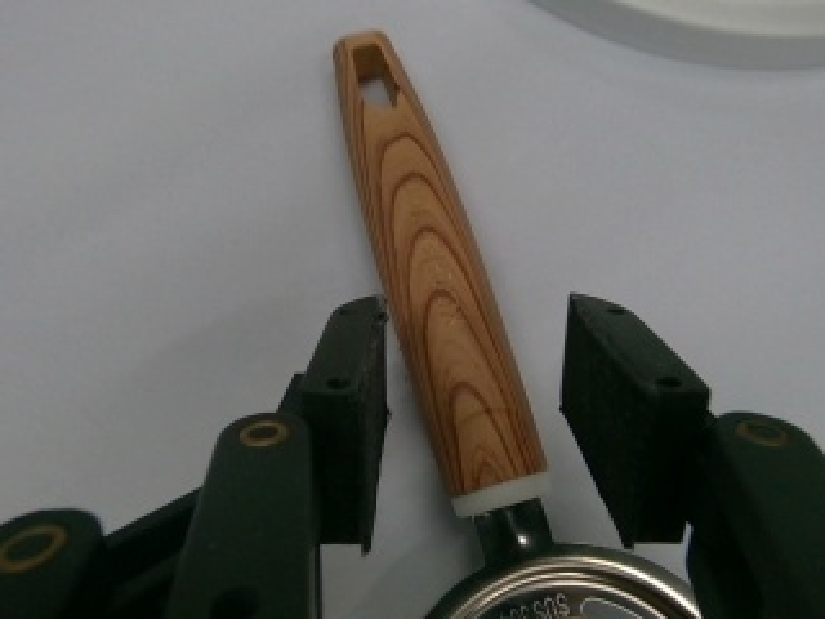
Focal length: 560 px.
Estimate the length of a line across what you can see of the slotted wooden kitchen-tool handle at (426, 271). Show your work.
Physical span ≈ 2.2 cm
Edge pixels: (384, 285), (478, 255)
Apparent span = sqrt((478 - 384)^2 + (285 - 255)^2) = 99 px
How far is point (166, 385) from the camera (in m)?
0.130
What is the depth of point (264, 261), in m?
0.140
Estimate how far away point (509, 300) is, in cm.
13.8
